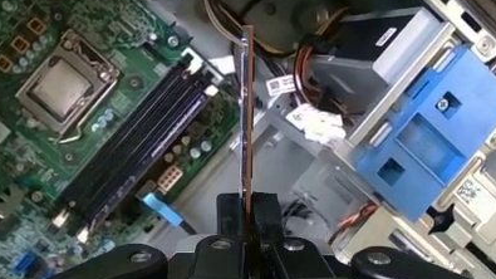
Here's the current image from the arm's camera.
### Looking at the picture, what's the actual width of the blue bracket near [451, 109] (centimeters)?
Looks like 4.4cm.

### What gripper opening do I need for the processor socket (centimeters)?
It's about 6.7cm across.

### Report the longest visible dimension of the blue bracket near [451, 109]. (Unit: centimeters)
I'd say 8.1cm.

